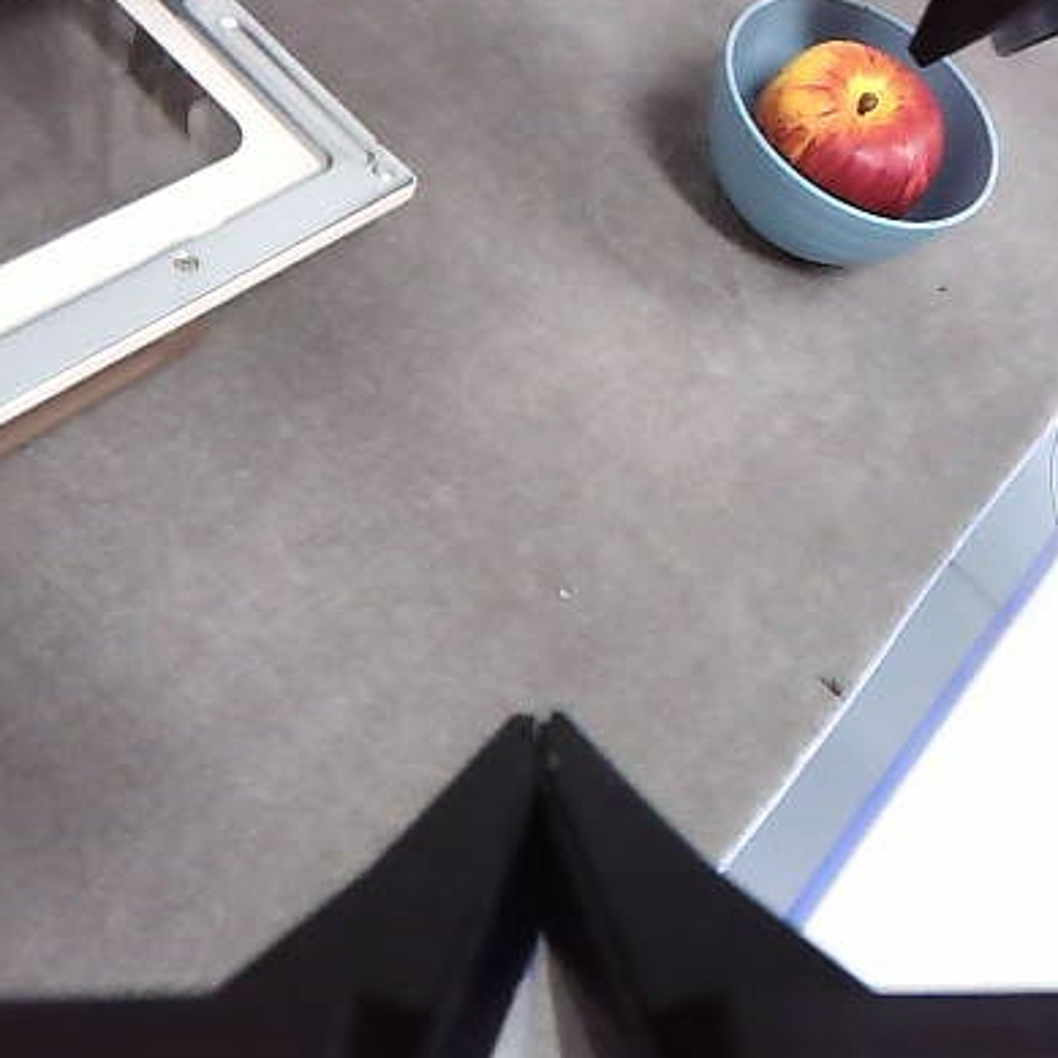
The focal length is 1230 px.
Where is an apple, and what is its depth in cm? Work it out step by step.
Location: (849, 123)
Endpoints: (780, 70), (936, 175)
Size in pixels = √((936 - 780)² + (175 - 70)²) = 188 px
Actual size ≈ 7.4 cm
Depth = focal length · actual size / size in pixels = 1230 · 7.4 / 188 = 48.4 cm
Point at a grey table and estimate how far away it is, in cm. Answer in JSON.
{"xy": [463, 480], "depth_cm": 41.2}
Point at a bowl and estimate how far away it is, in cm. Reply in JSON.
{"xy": [768, 175], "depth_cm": 46.0}
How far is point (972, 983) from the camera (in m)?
0.390
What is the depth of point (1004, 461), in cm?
49.8
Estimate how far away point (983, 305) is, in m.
0.538
